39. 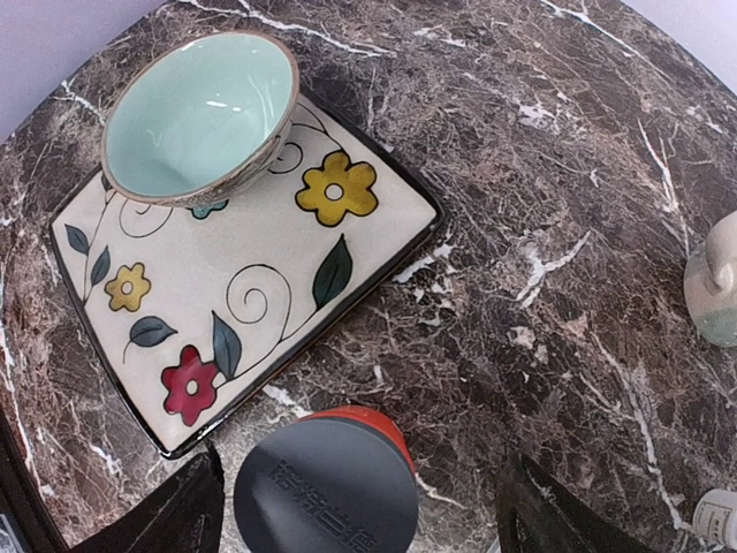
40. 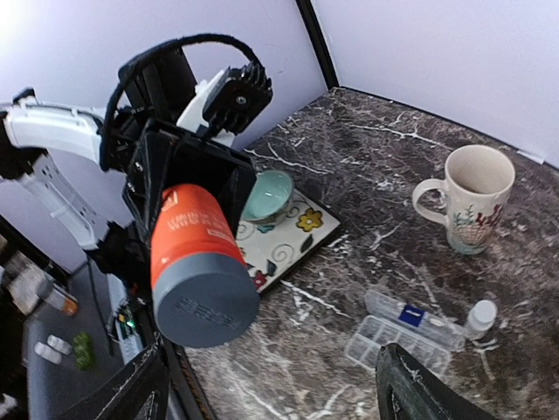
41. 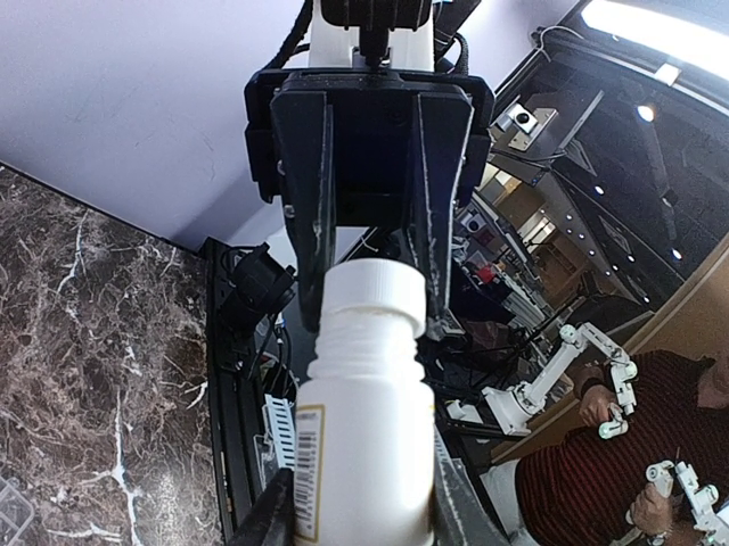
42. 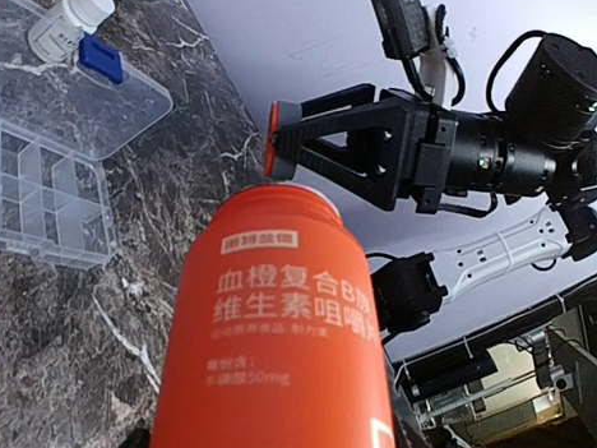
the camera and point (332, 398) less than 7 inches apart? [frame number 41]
yes
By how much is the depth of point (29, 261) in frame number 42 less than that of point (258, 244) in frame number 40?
14 inches
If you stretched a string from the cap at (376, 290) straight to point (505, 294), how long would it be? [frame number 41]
160 inches
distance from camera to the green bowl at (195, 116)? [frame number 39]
9 inches
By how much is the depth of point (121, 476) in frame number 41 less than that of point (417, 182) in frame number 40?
8 inches
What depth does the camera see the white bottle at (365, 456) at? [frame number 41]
3 inches
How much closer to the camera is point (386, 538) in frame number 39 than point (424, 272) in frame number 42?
17 inches
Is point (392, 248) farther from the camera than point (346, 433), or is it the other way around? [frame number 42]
point (392, 248)
